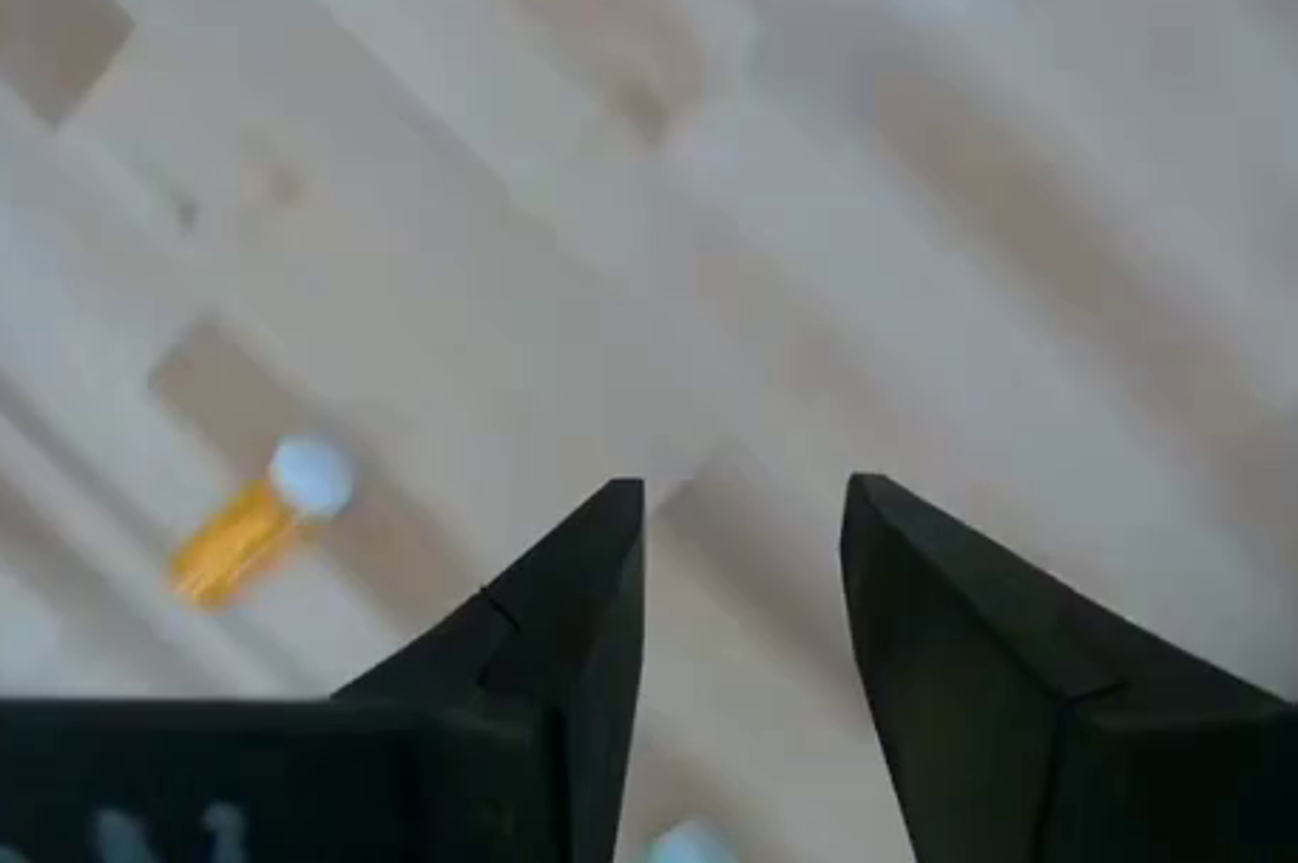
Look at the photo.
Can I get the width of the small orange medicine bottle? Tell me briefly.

Around 0.024 m across.

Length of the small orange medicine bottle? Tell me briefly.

0.066 m, roughly.

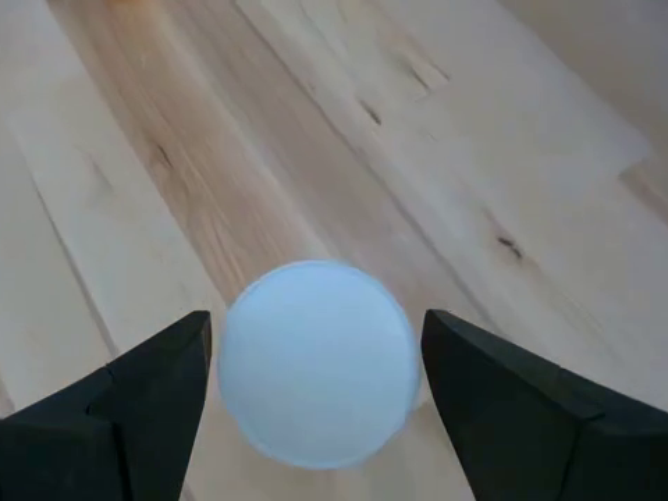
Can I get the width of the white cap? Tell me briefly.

Around 0.043 m across.

